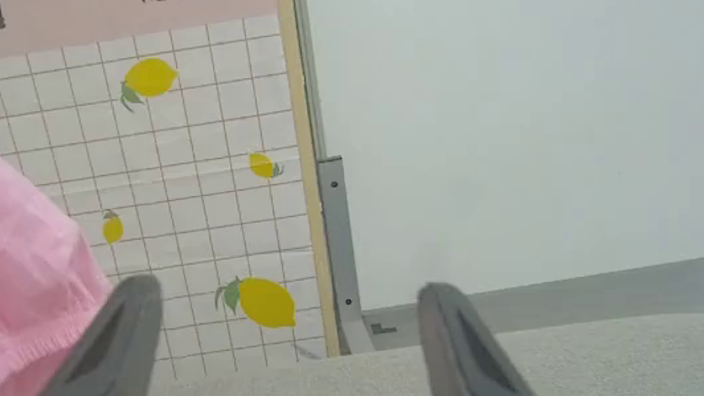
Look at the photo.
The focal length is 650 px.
I want to know how far the surface at <310, 53> is from the surface at <256, 299>. Measure in cm. Reply in plain English.
Around 39.8 centimetres, point to point.
Please tell me the depth of the surface at <213, 117> as seen from the camera. Measure in cm. Reply in plain English.
Roughly 90.5 centimetres.
Estimate the camera's range to the surface at <208, 307>. Measure in cm. Reply in plain English.
97.2 centimetres, roughly.
distance camera the surface at <592, 307>
Measure in cm. Reply in plain English.
Approximately 122.0 centimetres.
From the camera's point of view, is the surface at <310, 53> or the surface at <549, 319> farther away? Reply in plain English.
Looks like the surface at <549, 319>.
